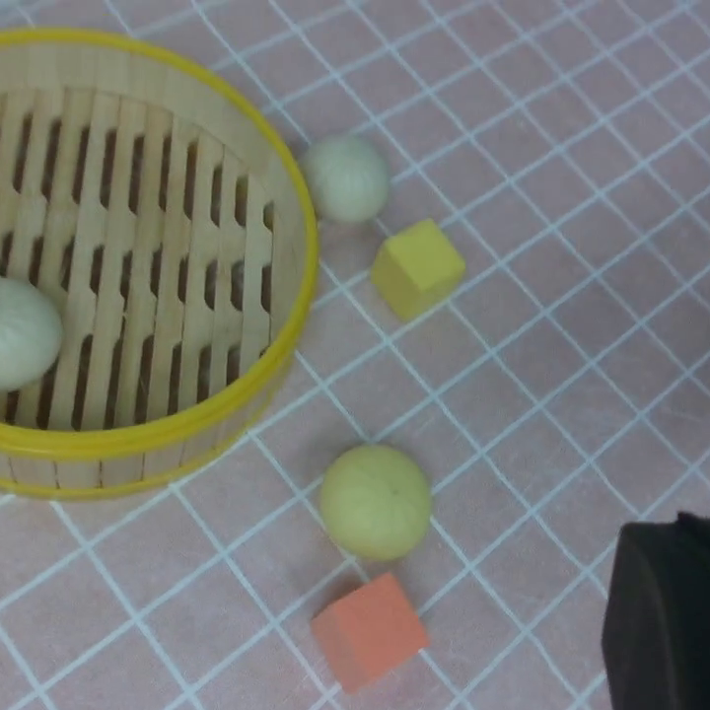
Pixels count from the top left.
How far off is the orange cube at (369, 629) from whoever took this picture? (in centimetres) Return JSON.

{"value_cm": 38}

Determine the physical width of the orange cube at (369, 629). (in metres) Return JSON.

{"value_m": 0.05}

